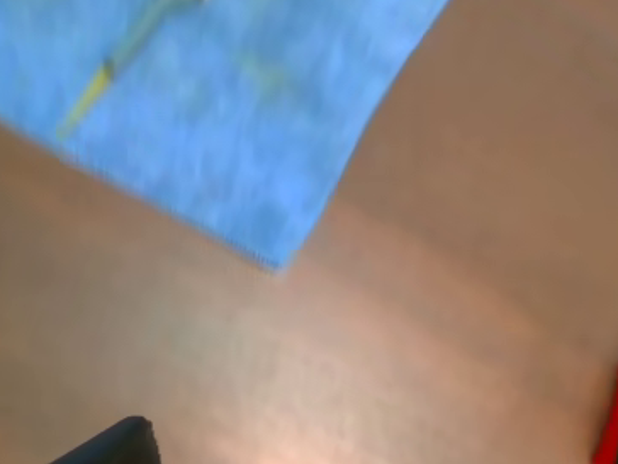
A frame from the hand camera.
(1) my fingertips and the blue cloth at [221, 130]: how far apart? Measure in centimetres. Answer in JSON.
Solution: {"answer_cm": 28.4}
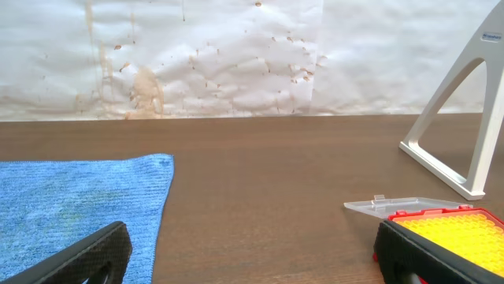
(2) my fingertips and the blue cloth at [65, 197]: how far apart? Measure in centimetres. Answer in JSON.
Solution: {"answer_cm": 35.7}
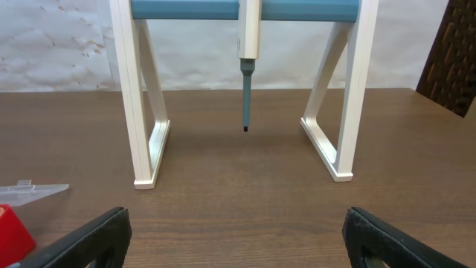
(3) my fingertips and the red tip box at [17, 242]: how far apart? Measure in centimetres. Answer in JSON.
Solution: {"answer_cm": 26.7}
